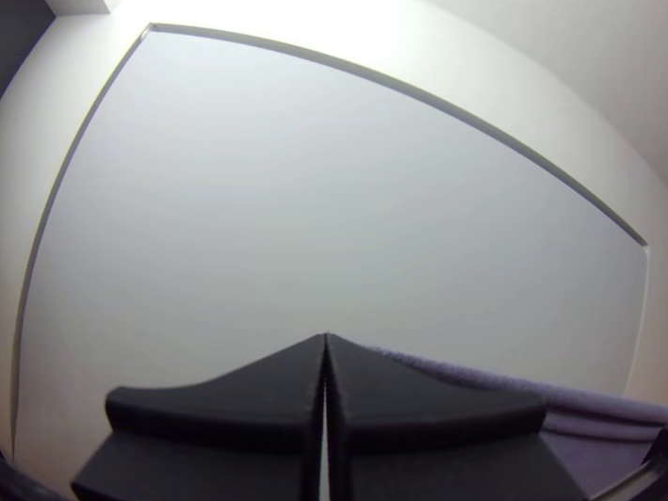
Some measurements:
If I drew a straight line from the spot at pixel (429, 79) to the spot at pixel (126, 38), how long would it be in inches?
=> 27.0 inches
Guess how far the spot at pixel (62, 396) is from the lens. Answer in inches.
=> 17.5 inches
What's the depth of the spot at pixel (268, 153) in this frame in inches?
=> 20.6 inches
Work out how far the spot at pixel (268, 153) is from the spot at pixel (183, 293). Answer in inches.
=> 10.7 inches
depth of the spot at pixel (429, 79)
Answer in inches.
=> 22.6 inches
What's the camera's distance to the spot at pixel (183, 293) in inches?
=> 19.3 inches
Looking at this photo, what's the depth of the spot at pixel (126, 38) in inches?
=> 20.3 inches
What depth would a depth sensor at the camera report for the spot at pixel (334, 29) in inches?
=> 22.2 inches
